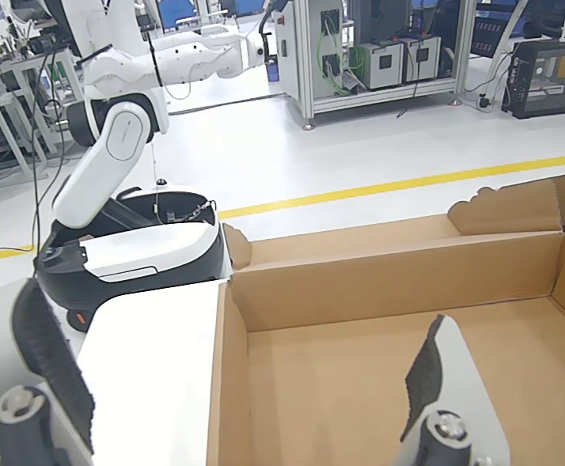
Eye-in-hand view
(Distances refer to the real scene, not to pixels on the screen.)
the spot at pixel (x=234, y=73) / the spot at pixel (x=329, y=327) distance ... 34.4 in
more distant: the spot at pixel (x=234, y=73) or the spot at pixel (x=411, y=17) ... the spot at pixel (x=411, y=17)
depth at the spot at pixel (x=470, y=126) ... 107.9 in
